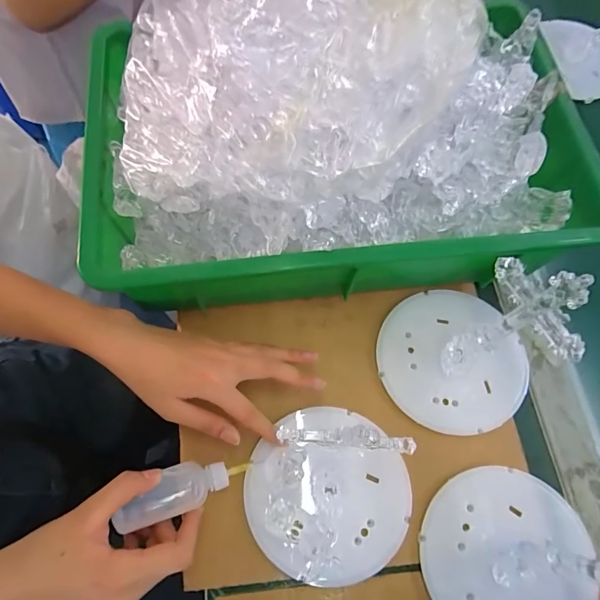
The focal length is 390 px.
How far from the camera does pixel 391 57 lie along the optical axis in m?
0.259

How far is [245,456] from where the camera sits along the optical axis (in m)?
0.315

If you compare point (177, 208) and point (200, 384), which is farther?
point (177, 208)

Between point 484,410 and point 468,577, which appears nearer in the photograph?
point 468,577

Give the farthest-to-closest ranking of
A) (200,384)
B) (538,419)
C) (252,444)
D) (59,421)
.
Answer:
(59,421), (538,419), (252,444), (200,384)

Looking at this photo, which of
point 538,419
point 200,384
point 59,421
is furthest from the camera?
point 59,421

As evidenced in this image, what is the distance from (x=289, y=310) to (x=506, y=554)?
259mm

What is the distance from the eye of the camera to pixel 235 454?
0.316 meters

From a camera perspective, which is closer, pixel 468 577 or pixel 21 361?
pixel 468 577

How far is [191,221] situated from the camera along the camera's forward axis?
350mm

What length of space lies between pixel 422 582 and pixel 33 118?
83.7 cm

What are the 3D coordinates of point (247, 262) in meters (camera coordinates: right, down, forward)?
(-0.040, -0.026, 0.290)

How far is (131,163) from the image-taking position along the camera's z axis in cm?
29.6

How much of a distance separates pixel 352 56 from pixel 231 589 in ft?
1.229

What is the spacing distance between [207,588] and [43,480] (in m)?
0.229

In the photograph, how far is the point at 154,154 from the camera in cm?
28.0

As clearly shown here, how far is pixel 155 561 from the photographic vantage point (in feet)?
0.767

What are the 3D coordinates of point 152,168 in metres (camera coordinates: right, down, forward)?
(-0.108, -0.092, 0.285)

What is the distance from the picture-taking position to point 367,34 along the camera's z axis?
246mm

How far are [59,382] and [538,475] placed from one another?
0.503 metres

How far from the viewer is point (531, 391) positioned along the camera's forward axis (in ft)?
1.181

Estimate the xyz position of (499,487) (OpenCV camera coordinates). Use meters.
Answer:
(0.160, 0.153, 0.315)

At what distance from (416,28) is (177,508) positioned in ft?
1.189
